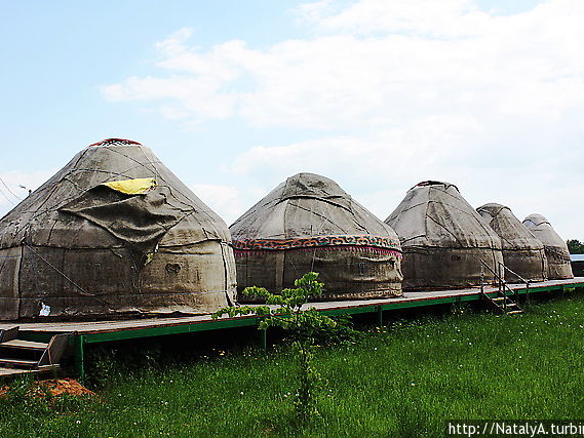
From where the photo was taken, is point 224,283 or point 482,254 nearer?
point 224,283

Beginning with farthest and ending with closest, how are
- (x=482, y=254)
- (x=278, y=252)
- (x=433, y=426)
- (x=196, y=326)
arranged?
(x=482, y=254) > (x=278, y=252) > (x=196, y=326) > (x=433, y=426)

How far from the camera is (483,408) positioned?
545cm

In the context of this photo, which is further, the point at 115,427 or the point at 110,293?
the point at 110,293

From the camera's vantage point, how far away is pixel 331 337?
858 cm

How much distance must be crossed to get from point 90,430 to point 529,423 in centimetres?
318

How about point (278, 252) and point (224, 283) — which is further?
point (278, 252)

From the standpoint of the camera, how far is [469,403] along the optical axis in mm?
5670

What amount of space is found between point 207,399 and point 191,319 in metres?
2.09

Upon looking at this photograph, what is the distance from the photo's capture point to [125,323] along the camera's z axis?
7.62 metres

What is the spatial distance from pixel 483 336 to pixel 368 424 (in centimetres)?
479

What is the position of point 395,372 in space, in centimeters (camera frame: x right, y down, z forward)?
(107, 159, 713)

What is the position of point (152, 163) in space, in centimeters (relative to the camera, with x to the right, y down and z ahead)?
(-202, -80, 1005)

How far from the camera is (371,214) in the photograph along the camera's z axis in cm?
1381

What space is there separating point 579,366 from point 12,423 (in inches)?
217

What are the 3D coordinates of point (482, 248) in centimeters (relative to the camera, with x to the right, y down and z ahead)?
(450, 70, 1631)

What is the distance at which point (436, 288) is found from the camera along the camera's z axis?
1572cm

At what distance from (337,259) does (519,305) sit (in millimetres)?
4745

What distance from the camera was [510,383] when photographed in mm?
6442

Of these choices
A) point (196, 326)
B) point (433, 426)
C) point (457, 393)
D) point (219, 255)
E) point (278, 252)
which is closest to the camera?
point (433, 426)

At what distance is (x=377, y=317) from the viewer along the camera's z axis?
11042mm

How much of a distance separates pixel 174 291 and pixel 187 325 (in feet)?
4.24

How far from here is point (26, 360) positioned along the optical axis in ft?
22.4
